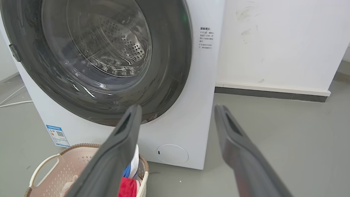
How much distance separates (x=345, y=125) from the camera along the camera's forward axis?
889mm

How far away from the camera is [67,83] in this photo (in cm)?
54.2

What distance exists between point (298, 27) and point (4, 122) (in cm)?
154.7

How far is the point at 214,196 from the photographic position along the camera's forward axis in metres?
0.615

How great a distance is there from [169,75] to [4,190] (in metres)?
0.721

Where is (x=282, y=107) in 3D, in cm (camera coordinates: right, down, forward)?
(58.7, 5.1, 101.9)

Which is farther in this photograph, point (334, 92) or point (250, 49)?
point (334, 92)

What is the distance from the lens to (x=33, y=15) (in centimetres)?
45.7

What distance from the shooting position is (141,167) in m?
0.547

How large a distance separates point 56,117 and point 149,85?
0.417m

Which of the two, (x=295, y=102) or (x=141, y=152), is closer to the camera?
(x=141, y=152)

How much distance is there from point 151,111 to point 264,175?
0.442m

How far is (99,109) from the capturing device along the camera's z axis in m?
0.548

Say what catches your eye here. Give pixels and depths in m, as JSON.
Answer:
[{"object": "door", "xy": [176, 41], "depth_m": 0.388}]

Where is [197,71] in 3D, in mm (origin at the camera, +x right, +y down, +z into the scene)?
(55, -66, 456)

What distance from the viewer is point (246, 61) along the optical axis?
3.329 feet

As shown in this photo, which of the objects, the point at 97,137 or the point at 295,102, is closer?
the point at 97,137

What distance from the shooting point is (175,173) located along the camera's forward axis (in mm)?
689
